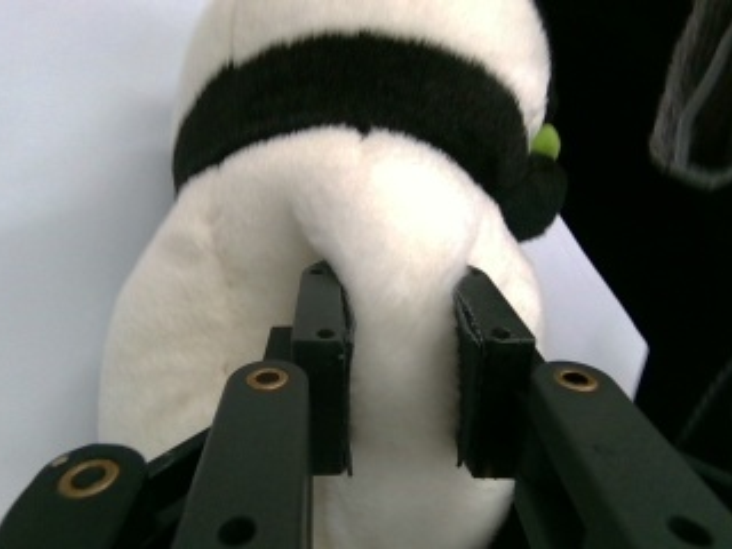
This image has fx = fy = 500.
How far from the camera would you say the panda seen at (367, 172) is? Close to 0.097 meters.
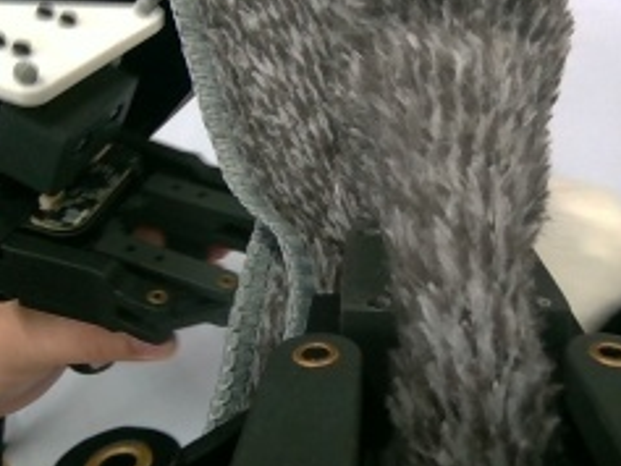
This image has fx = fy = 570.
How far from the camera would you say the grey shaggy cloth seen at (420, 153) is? Close to 0.082 meters.
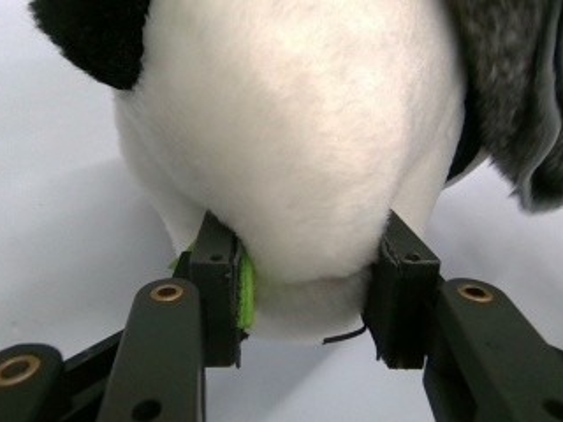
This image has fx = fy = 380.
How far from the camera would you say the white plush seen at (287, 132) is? Close to 0.070 meters.
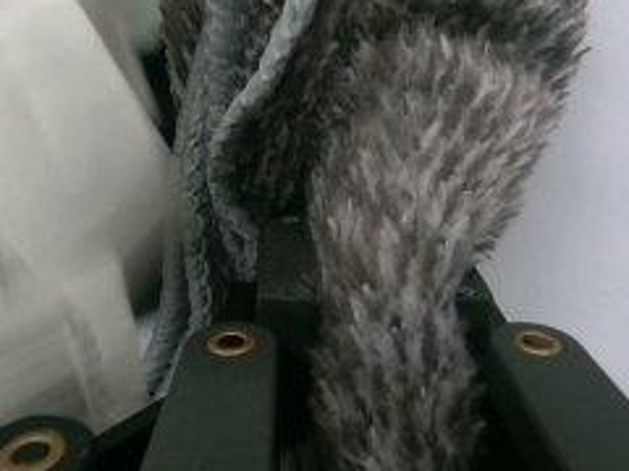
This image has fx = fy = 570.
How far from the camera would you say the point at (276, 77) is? Close to 0.085 meters.
